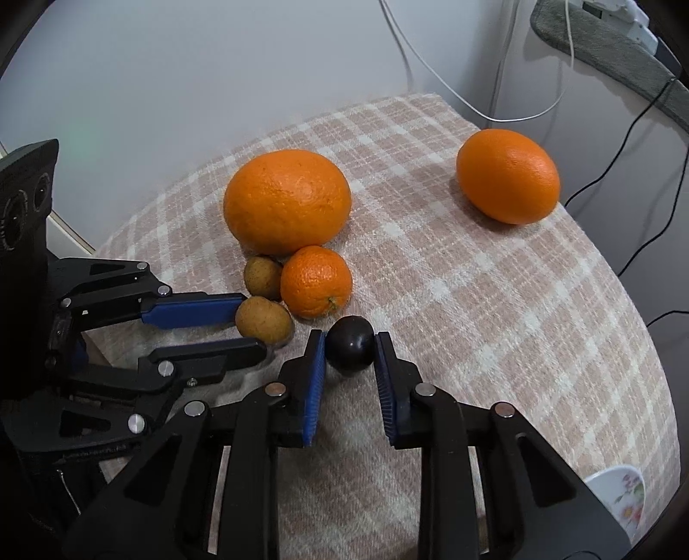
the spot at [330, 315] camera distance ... 13.6 centimeters.
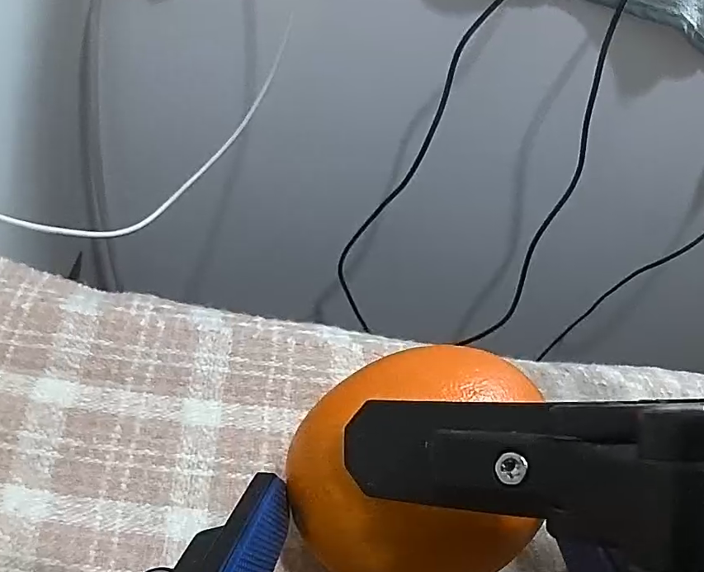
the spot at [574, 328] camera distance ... 47.3 centimeters.
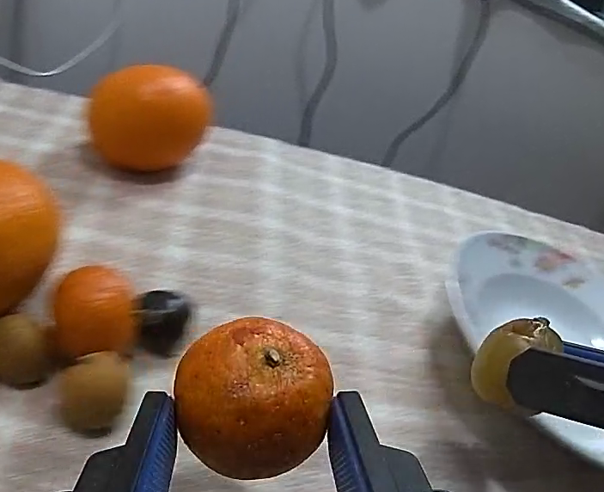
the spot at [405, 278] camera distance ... 30.5 centimeters.
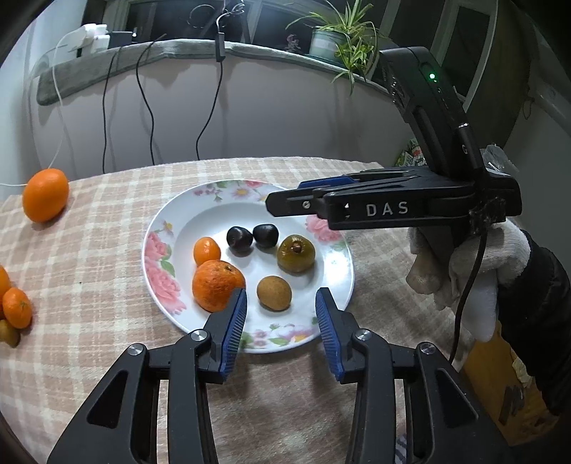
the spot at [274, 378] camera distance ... 13.4 centimeters.
